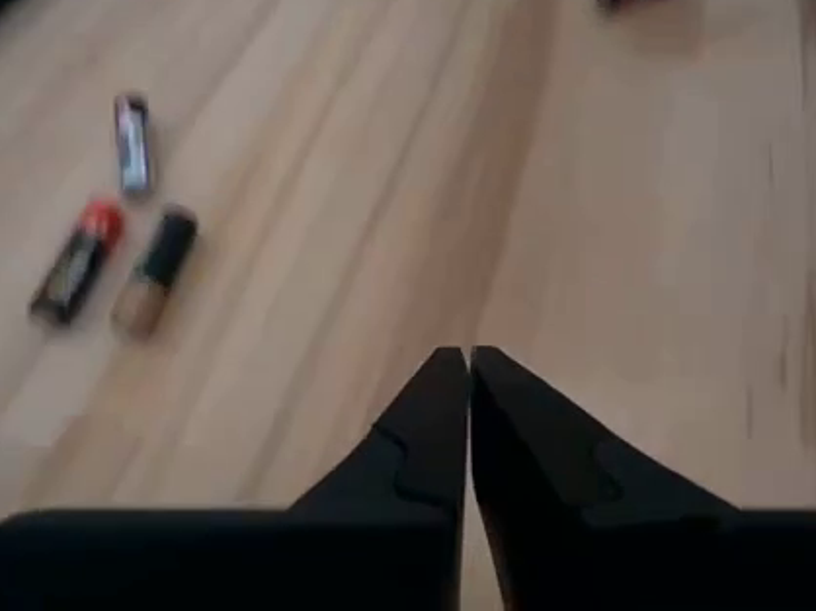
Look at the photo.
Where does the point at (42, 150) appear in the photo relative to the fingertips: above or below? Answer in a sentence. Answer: The point at (42, 150) appears above the fingertips in the photo.
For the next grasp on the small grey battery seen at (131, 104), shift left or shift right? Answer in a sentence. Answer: In the photo, the small grey battery seen at (131, 104) is found to the left of the gripper.
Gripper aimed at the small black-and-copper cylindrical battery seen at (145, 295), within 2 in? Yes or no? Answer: no
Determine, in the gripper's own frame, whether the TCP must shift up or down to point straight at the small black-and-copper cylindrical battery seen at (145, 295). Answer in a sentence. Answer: To aim directly at the small black-and-copper cylindrical battery seen at (145, 295), the end effector must shift, in its own frame, down.
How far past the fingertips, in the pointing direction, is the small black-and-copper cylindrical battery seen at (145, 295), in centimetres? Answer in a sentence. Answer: For the fingertips to be even with the small black-and-copper cylindrical battery seen at (145, 295), the arm must advance 10.1 cm.
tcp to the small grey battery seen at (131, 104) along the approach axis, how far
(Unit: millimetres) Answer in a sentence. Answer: The along-axis distance from the fingertips to the small grey battery seen at (131, 104) works out to 174 mm.
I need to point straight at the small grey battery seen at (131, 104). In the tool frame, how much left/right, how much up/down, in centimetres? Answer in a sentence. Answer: To center the small grey battery seen at (131, 104) on the tool axis, the gripper moves 12.4 cm to the left and 2.9 cm up.
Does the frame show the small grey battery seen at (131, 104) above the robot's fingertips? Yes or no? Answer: Yes.
